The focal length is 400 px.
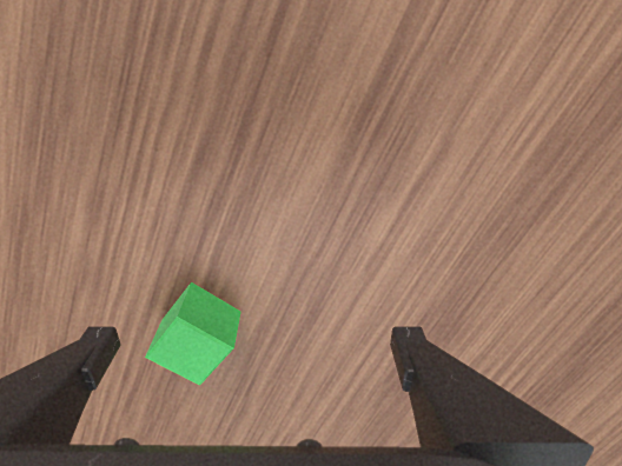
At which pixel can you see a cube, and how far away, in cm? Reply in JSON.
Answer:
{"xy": [194, 334], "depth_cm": 18.5}

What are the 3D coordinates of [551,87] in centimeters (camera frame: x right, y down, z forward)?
(10.1, -6.1, 17.4)

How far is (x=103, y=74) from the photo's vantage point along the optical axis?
163 millimetres

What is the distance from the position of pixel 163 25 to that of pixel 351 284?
0.481ft

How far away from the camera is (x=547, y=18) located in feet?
0.533

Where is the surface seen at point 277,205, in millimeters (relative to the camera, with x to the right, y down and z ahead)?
(-16, -13, 192)

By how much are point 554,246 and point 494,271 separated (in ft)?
0.101

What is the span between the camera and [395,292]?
217 millimetres

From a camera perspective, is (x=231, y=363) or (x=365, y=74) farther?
(x=231, y=363)

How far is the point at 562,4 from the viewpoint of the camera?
16.1cm

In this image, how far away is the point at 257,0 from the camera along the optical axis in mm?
155

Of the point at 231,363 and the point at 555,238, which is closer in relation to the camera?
the point at 555,238

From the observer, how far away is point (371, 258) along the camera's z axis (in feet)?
0.679

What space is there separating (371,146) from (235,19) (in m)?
0.076

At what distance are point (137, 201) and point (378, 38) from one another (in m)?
0.129

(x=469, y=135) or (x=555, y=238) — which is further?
(x=555, y=238)

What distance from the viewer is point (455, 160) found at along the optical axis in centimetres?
18.6

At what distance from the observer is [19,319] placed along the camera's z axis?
0.707 ft
